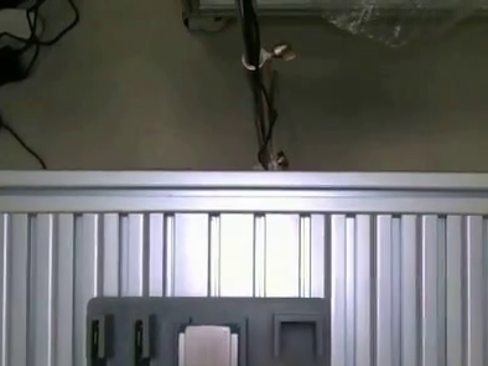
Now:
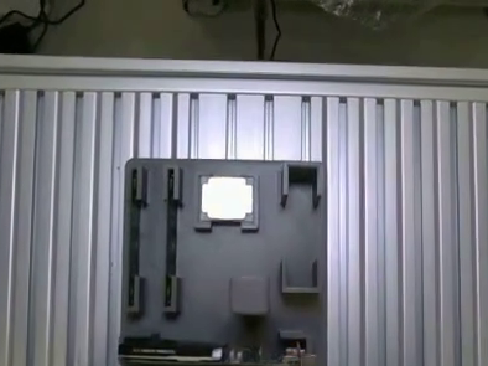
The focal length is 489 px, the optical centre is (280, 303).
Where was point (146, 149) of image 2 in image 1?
[113, 282]
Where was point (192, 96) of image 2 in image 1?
[167, 215]
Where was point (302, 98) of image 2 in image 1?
[300, 215]
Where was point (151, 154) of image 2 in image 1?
[119, 288]
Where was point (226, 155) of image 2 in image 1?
[208, 289]
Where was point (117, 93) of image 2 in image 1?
[77, 214]
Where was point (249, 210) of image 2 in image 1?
out of view
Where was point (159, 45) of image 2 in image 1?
[158, 65]
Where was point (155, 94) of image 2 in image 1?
[122, 215]
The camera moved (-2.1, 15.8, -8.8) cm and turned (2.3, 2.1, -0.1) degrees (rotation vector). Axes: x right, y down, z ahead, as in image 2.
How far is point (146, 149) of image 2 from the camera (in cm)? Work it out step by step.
In image 1: (113, 282)
Lens distortion: small
Without the rotation = (113, 282) rotated by (-2.3, -2.1, 0.1) degrees = (93, 301)
Disparity in y = 301 - 149 = 152 px
Pixels from centre = 301 - 303 = -2 px
Depth = (focal length * move down - pixels from centre * move ahead) / disparity = (489 * 15.8 - (-2) * (-8.8)) / 152 = (7726.2 - 17.6) / 152 = 7708.6 / 152 = 50.7 cm
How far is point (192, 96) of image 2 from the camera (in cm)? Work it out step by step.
In image 1: (167, 215)
Lens distortion: small
Without the rotation = (167, 215) rotated by (-2.3, -2.1, 0.1) degrees = (149, 234)
Disparity in y = 234 - 96 = 138 px
Pixels from centre = 234 - 303 = -69 px
Depth = (focal length * move down - pixels from centre * move ahead) / disparity = (489 * 15.8 - (-69) * (-8.8)) / 138 = (7726.2 - 607.2) / 138 = 7119 / 138 = 51.6 cm
